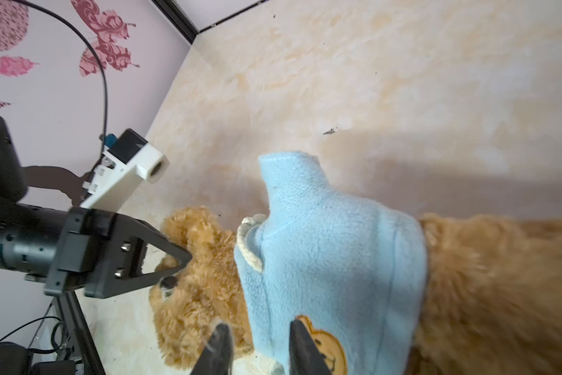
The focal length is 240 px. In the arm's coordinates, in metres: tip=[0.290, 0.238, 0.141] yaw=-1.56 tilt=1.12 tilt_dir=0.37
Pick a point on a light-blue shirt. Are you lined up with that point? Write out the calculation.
Light-blue shirt: pixel (338, 250)
Where the gripper would land if lowered straight down: (352, 340)
Offset right in the picture ≈ 0.030 m (as if seen from straight overhead; perspective puts the point's pixel left of the landing spot)
Offset up in the picture ≈ 0.035 m
Picture right, in the arm's axes = (cos(yaw), sin(yaw)) = (cos(-1.56), sin(-1.56)) = (0.011, -1.000)
Picture up, in the arm's axes = (-sin(yaw), cos(yaw)) = (1.000, 0.011)
Move = offset right × picture right + offset up × picture up = 0.030 × (0.011, -1.000) + 0.035 × (1.000, 0.011) = (0.035, -0.030) m
New position = tip + move = (0.290, 0.238) + (0.035, -0.030) = (0.325, 0.208) m
Distance to move = √(0.035² + (-0.030)²) = 0.046 m
Lined up (within 0.02 m)? 0.046 ≥ 0.02, so no
